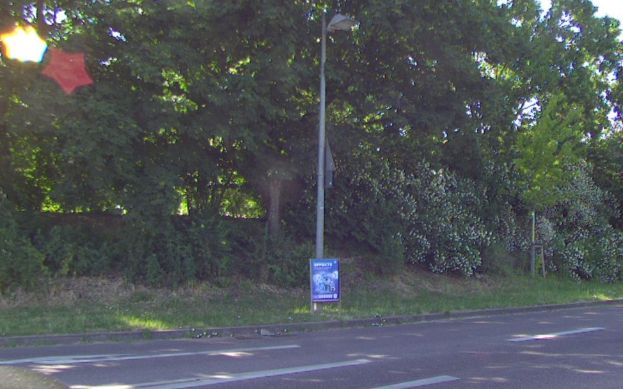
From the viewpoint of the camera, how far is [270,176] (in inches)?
659

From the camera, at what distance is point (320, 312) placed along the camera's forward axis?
13041mm

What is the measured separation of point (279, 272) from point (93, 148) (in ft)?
18.0

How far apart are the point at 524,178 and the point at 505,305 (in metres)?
8.27

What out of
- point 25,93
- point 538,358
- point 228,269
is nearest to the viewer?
point 538,358

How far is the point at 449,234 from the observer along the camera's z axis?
19.9 m

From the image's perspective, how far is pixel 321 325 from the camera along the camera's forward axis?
1241 cm

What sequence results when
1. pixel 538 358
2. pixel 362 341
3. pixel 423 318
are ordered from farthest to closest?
pixel 423 318 > pixel 362 341 > pixel 538 358

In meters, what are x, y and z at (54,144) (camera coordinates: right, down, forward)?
(-5.01, -0.93, 12.72)

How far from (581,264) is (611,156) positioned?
913 cm

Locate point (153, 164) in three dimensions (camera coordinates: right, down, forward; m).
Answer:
(-3.43, -0.62, 14.00)

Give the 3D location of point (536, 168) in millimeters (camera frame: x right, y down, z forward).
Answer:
(8150, -894, 22880)

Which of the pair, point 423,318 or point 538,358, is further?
point 423,318

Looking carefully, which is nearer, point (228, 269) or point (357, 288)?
point (228, 269)

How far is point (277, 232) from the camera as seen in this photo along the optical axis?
1665cm

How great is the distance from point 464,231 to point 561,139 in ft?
18.9

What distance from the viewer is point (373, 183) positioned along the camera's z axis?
2006 centimetres

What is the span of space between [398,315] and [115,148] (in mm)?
6659

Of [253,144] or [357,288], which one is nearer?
[253,144]

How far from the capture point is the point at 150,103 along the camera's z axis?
13575 mm

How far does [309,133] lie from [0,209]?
698 cm

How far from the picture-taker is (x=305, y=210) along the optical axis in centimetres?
1889

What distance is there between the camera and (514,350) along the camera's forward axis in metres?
9.48
